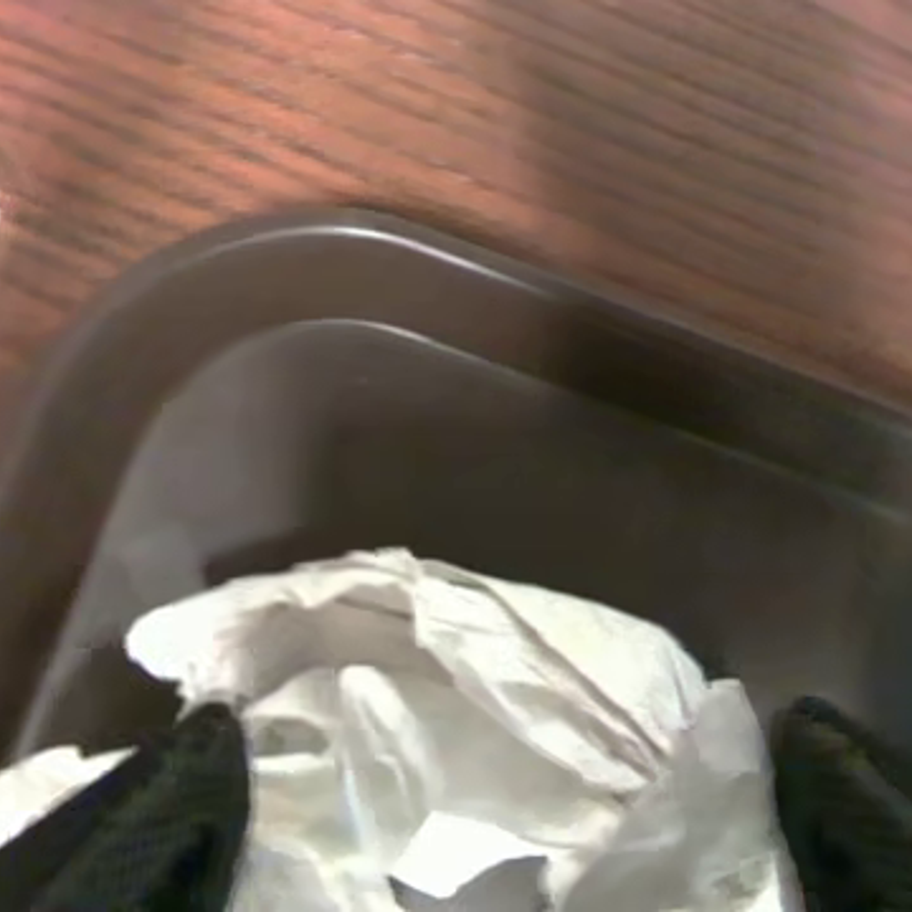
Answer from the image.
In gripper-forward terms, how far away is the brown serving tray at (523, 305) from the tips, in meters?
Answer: Something like 0.063 meters.
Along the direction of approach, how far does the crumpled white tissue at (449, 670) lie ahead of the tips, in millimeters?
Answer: Looks like 18 millimeters.
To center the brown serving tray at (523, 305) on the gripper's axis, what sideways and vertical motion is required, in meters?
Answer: Shift 0.004 meters right and 0.035 meters up.
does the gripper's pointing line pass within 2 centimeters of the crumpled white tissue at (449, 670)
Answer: yes
